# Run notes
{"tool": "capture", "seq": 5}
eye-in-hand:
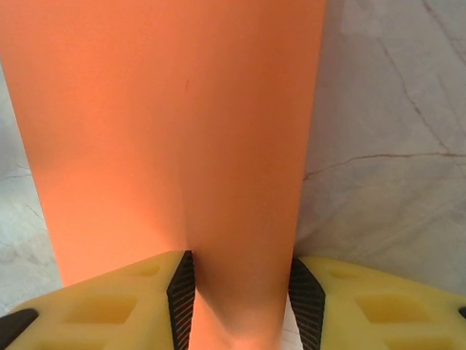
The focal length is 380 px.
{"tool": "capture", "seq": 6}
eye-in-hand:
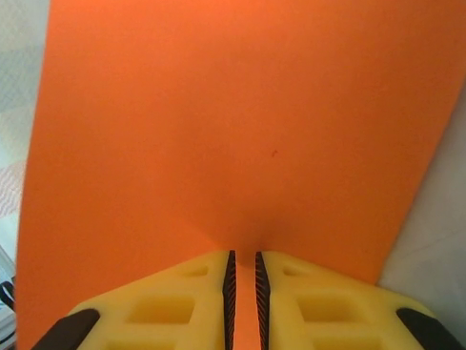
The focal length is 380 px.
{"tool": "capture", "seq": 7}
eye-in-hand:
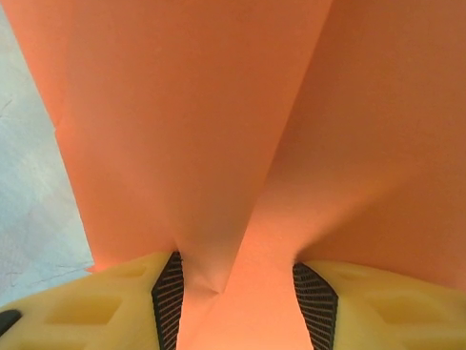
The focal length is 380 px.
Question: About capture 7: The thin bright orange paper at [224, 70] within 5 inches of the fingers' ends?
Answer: Yes.

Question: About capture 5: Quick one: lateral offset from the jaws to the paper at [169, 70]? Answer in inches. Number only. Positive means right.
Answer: -0.7

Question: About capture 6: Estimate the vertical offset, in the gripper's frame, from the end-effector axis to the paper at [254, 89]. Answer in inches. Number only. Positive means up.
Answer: +1.8

